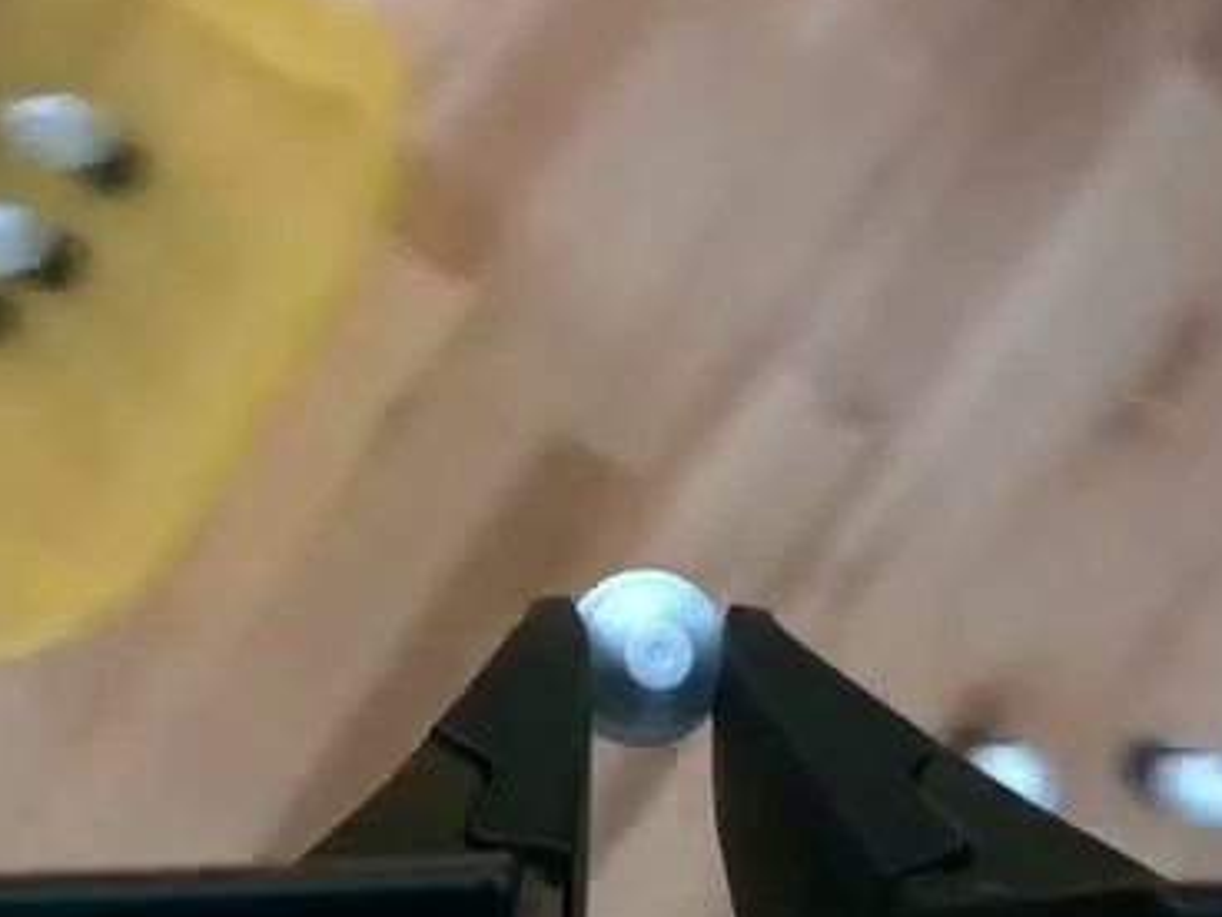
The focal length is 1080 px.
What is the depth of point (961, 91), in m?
0.319
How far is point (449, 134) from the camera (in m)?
0.326
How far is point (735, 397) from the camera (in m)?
0.320
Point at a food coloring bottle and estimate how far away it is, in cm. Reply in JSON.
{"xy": [649, 662], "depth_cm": 10.0}
